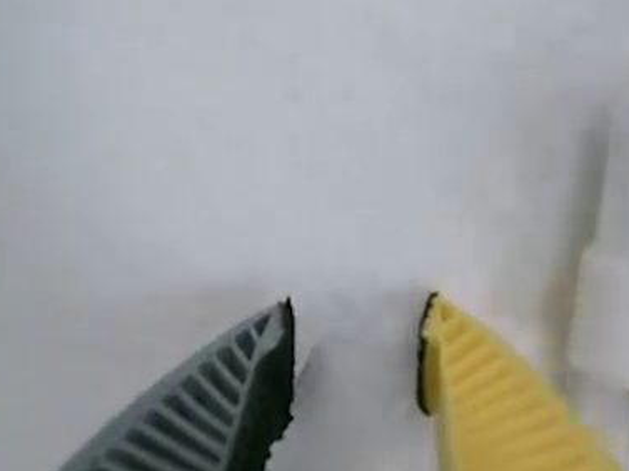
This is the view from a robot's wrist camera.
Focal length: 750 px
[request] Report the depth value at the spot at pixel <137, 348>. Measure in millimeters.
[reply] 150 mm.
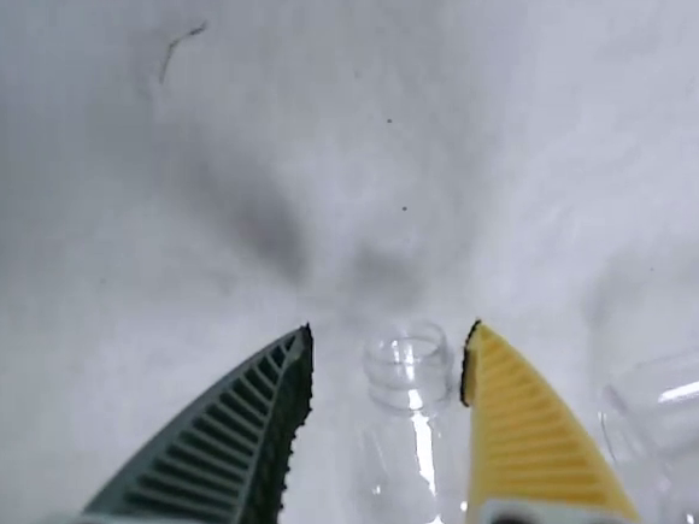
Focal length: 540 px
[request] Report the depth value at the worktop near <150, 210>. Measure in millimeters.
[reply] 126 mm.
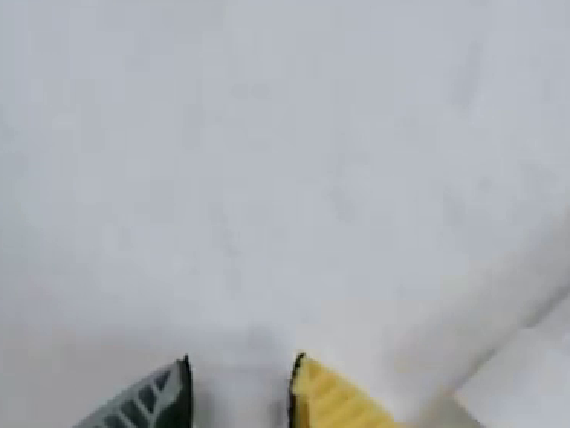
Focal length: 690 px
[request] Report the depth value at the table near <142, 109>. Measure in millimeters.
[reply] 150 mm.
